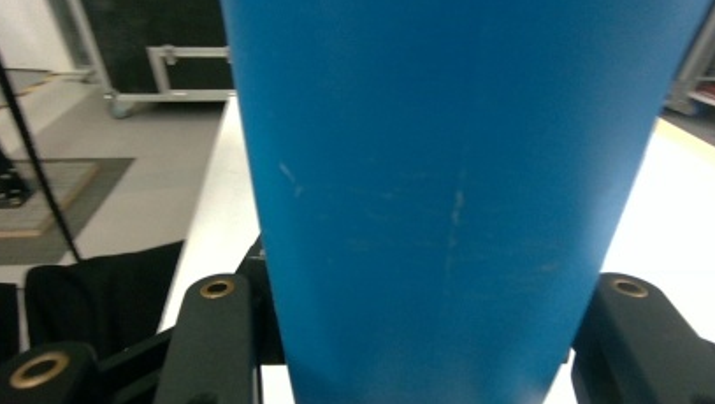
Q: How far away from the viewer does the point at (x=41, y=64) sit, in centimetres? No need to be exact. Don't use digits.
A: two hundred thirty-five centimetres
Q: How far from the camera would you say the point at (x=167, y=146) is, in centimetres? No need to be exact. Don't use digits.
A: one hundred seventy-two centimetres
Q: the depth at the point at (x=50, y=36), in centimetres? No need to be exact. Don't use digits.
A: two hundred twenty-four centimetres
Q: Of the point at (x=253, y=259) and the point at (x=141, y=74), which one is farther from the camera?
A: the point at (x=141, y=74)
Q: What's the camera's distance to the point at (x=331, y=294), in centimetres? No need to be exact. Don't use digits.
A: six centimetres
Q: Estimate depth: the point at (x=250, y=51). I need it in centimetres. No need to be exact. Don't use digits.
A: four centimetres
